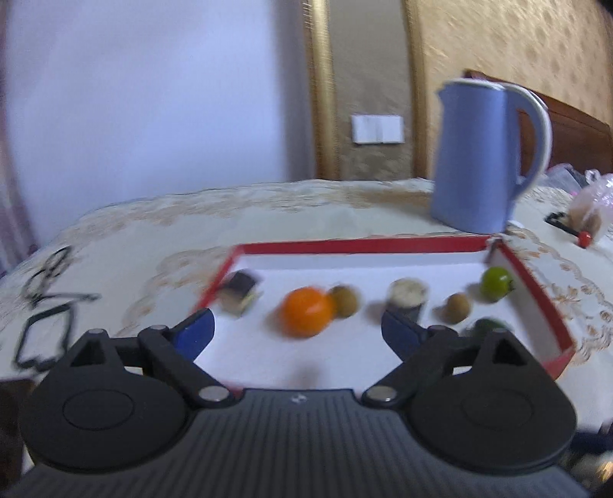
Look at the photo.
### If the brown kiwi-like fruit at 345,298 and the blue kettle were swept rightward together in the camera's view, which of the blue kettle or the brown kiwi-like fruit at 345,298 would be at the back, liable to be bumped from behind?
the brown kiwi-like fruit

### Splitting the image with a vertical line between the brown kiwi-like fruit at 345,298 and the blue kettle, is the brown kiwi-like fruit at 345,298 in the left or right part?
left

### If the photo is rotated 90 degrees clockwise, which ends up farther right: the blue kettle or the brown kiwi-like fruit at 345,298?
the blue kettle

